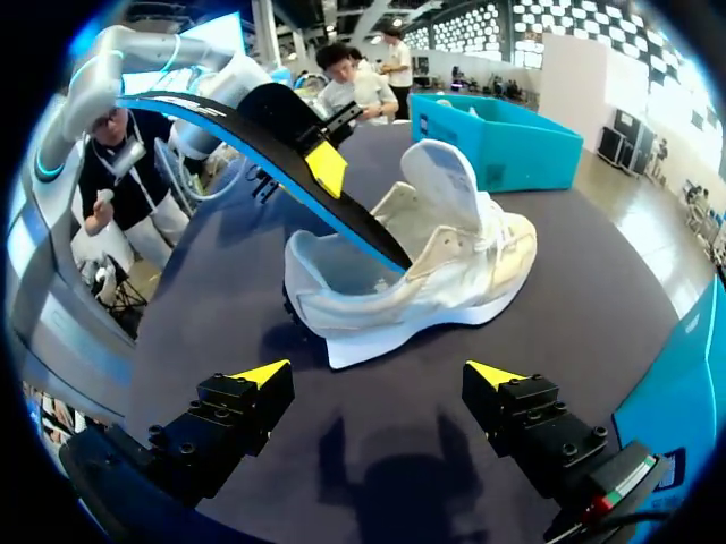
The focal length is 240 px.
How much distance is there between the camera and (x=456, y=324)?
0.237 metres

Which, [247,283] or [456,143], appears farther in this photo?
[456,143]

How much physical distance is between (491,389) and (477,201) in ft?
0.377

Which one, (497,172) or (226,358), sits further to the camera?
(497,172)

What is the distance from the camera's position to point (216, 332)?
0.251 meters

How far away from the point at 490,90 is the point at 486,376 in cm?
745.7

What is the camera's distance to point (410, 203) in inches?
8.10

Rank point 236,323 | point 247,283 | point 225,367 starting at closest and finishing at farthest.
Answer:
point 225,367 < point 236,323 < point 247,283

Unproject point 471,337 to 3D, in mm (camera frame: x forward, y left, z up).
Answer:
(226, -94, -60)

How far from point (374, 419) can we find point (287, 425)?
0.272ft

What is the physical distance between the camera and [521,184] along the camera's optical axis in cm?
38.4

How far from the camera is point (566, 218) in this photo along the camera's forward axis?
0.340 m

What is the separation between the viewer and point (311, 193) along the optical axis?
0.346ft

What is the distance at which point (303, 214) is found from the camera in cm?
39.2

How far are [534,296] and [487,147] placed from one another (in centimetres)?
24.9

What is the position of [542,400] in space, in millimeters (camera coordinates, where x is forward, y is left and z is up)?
(61, -57, -43)

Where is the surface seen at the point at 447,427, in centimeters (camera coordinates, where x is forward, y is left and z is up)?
(17.2, -5.9, -12.9)

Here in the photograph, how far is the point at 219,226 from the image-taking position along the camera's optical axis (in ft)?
1.358

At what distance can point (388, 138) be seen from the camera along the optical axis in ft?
2.065

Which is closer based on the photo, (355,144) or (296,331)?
(296,331)

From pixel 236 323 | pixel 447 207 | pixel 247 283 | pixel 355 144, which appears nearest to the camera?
pixel 447 207

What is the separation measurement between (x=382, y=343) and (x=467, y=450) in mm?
128

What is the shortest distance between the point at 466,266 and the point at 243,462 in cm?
27.9
